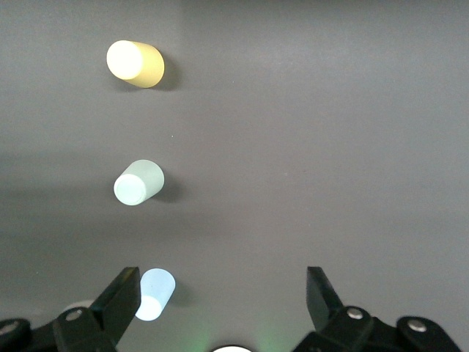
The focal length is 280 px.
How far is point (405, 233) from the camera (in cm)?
59.8
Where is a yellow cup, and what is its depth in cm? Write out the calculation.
Position in the image: (135, 62)
Edge pixels: (130, 83), (140, 43)
Apparent size = √((140 - 130)² + (83 - 43)²) = 41 px
Physical size ≈ 6.3 cm
Distance = focal length · physical size / apparent size = 280 · 6.3 / 41 = 43.0 cm
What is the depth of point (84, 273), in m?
0.623
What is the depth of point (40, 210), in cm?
58.4
